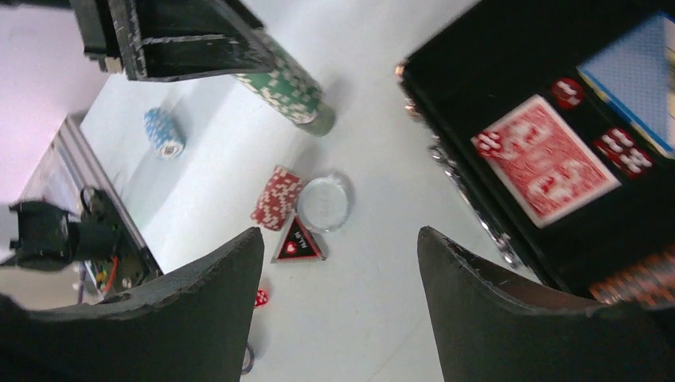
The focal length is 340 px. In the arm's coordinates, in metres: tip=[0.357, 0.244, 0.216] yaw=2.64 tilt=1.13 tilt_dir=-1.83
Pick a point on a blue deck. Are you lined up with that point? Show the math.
Blue deck: at (637, 72)
Going straight down, the gripper lands at: (436, 245)
Error right in the picture: about 0.163 m
Error up in the picture: about 0.123 m
Picture right, in the arm's axes = (cos(yaw), sin(yaw)) = (cos(2.64), sin(2.64)) = (-0.877, 0.481)
Picture up, in the arm's axes = (-sin(yaw), cos(yaw)) = (-0.481, -0.877)
Move = error right * picture right + error up * picture up = 0.163 * (-0.877, 0.481) + 0.123 * (-0.481, -0.877) = (-0.202, -0.029) m
New position = tip + move = (0.357, 0.244) + (-0.202, -0.029) = (0.155, 0.215) m
Length of the move = sqrt((-0.202)^2 + (-0.029)^2) = 0.204 m
Lined up (within 0.02 m)? 0.204 >= 0.02, so no
